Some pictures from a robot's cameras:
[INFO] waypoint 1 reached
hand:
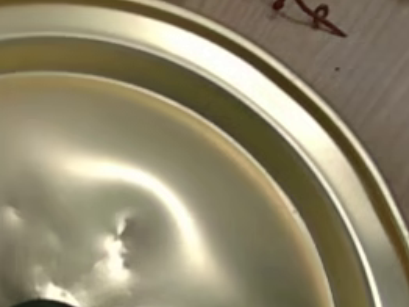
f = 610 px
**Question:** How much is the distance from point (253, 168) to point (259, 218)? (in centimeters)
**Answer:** 1.2 centimetres.

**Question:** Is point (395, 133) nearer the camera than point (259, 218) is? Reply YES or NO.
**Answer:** NO.

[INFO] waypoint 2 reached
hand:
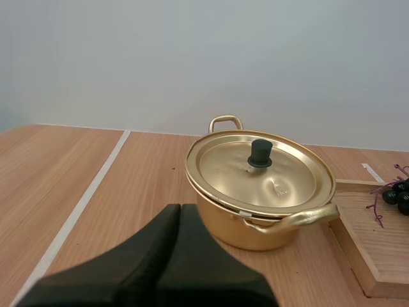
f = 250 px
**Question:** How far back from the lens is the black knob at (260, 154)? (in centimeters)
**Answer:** 27.3 centimetres.

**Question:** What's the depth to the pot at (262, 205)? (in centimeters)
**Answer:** 23.3 centimetres.

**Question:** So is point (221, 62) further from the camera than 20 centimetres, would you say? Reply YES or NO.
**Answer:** YES.

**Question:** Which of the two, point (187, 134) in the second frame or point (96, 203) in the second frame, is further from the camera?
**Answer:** Point (187, 134) in the second frame.

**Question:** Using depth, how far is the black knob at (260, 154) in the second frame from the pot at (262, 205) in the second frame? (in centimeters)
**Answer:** 6.2 centimetres.

